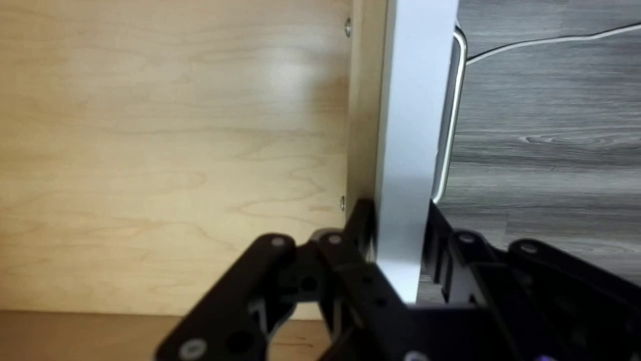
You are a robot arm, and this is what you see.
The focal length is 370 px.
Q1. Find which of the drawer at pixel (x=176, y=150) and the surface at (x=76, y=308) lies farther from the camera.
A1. The surface at (x=76, y=308).

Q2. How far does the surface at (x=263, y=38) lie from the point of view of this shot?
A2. ~216 mm.

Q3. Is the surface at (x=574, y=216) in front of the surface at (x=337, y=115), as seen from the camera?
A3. No.

